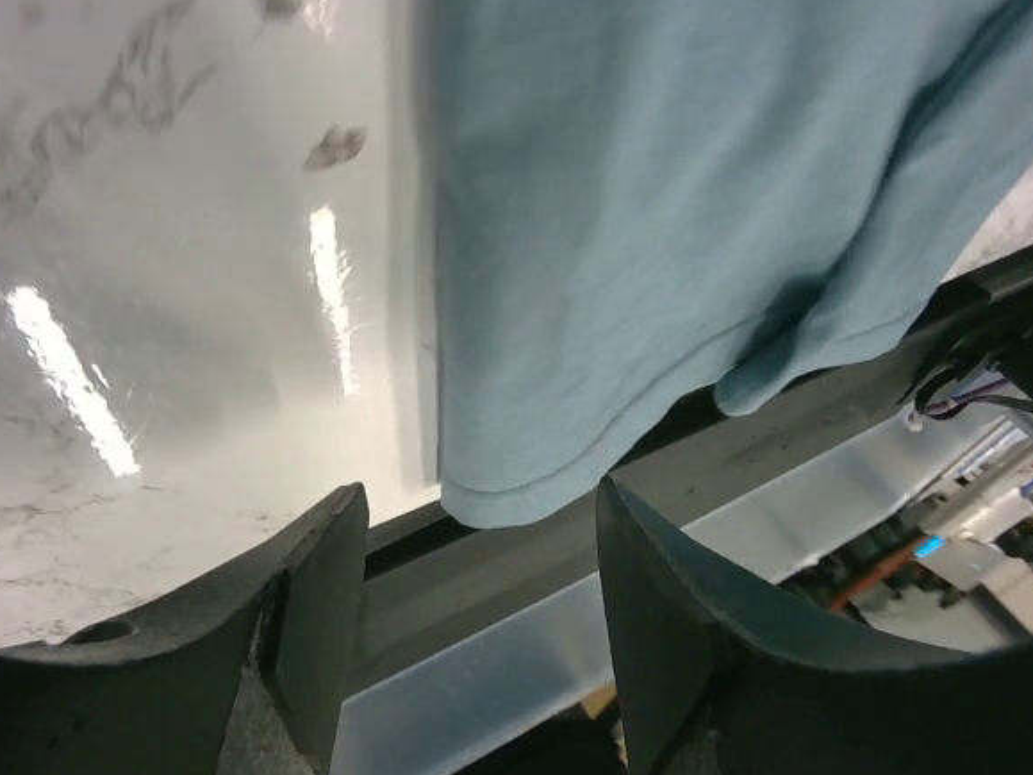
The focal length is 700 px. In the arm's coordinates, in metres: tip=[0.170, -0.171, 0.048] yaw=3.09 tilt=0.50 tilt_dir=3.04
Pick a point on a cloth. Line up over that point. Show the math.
Cloth: pixel (718, 183)
Going straight down, the gripper lands at: (396, 370)
Error right in the picture ≈ 0.075 m
Error up in the picture ≈ 0.038 m
Picture right, in the arm's axes = (cos(yaw), sin(yaw)) = (cos(3.09), sin(3.09)) = (-0.999, 0.052)
Picture up, in the arm's axes = (-sin(yaw), cos(yaw)) = (-0.052, -0.999)
Move = error right · picture right + error up · picture up = 0.075 · (-0.999, 0.052) + 0.038 · (-0.052, -0.999) = (-0.077, -0.034) m
Target = tip + move = (0.170, -0.171) + (-0.077, -0.034) = (0.093, -0.205) m
Length of the move = √((-0.077)² + (-0.034)²) = 0.084 m
Lined up already (within 0.02 m)? 0.084 ≥ 0.02, so no
